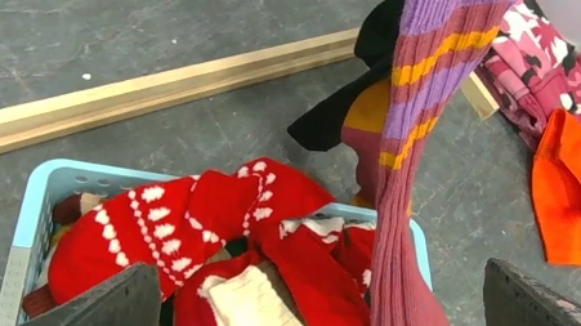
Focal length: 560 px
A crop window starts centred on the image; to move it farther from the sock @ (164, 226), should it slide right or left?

right

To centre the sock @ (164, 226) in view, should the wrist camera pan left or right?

left

